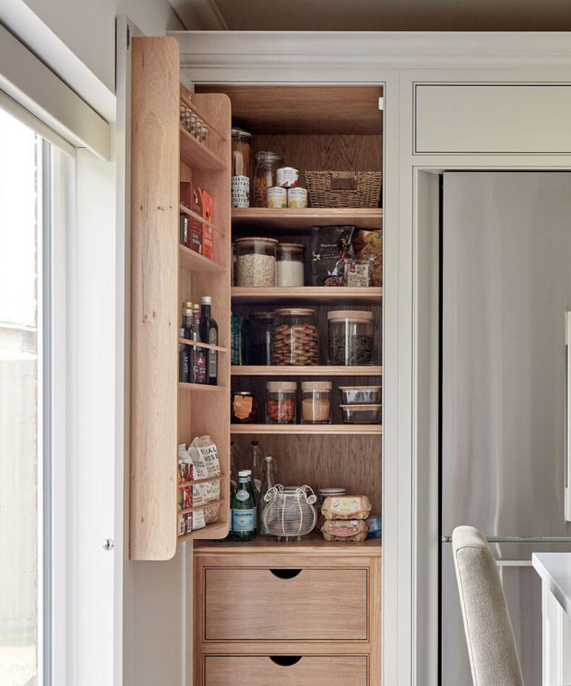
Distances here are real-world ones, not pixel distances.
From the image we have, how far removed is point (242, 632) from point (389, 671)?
1.67 ft

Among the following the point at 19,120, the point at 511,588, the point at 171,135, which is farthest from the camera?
the point at 511,588

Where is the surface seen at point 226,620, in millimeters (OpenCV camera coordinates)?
(-200, 949, 2610)

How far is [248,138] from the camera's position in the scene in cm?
280

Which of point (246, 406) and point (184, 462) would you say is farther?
point (246, 406)

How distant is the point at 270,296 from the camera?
8.84 ft

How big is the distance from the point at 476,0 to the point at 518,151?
575 millimetres

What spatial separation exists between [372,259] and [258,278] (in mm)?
418

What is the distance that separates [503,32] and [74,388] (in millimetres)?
1914

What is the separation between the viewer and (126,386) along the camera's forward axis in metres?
2.06

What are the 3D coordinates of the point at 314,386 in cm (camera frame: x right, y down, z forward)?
(10, 15, 272)

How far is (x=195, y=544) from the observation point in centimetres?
264

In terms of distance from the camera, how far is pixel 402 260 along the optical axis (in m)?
2.55

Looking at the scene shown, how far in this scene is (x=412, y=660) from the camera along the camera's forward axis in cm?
251

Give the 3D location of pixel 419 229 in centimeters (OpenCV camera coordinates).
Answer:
(45, -38, 256)

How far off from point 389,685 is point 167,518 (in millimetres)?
1024

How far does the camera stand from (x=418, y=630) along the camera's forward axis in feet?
8.26

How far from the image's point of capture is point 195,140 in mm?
2260

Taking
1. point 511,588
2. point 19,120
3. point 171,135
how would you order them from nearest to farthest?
point 19,120, point 171,135, point 511,588

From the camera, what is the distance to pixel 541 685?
2481mm

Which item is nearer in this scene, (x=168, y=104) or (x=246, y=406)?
(x=168, y=104)

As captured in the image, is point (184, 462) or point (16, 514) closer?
point (16, 514)

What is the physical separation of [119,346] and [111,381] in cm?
15
